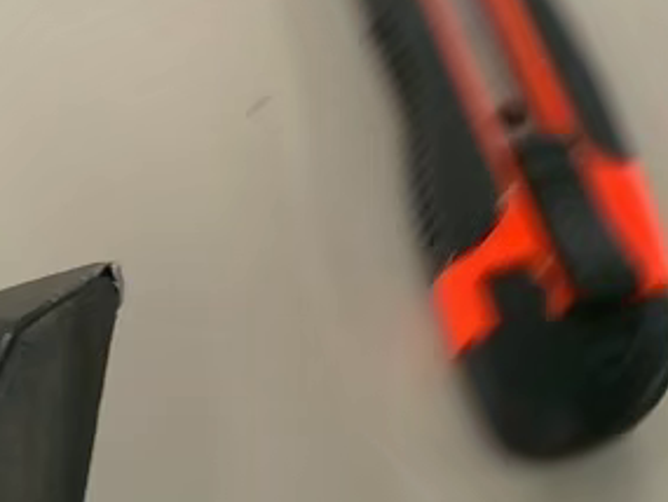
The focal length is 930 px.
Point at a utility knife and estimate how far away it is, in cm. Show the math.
Position in the image: (493, 130)
Edge pixels: (399, 116), (591, 63)
Span in pixels = √((591 − 399)² + (116 − 63)²) = 199 px
Physical span ≈ 3.5 cm
Distance = focal length × physical span ÷ span in pixels = 930 × 3.5 ÷ 199 = 16.4 cm
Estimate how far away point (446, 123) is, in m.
0.15
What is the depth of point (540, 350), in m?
0.14
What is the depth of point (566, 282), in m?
0.14
